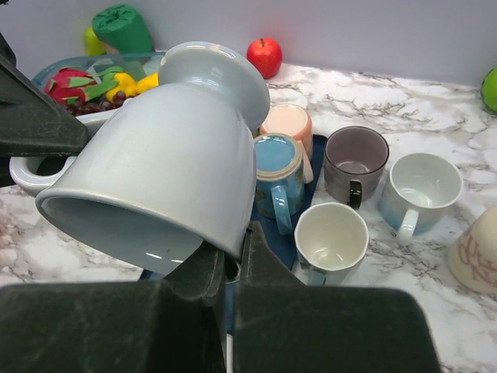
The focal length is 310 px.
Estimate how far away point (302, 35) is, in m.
0.634
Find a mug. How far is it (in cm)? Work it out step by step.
Location: (423, 186)
Opposite edges: (387, 221), (447, 161)
Size in the image = √((447 − 387)² + (221 − 161)²) = 85 px
True size ≈ 11.2 cm
Depth = focal length × true size ÷ size in the image = 310 × 11.2 ÷ 85 = 40.8 cm
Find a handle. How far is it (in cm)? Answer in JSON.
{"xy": [278, 193], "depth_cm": 40.3}
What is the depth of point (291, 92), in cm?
64.4
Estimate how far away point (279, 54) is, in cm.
64.1
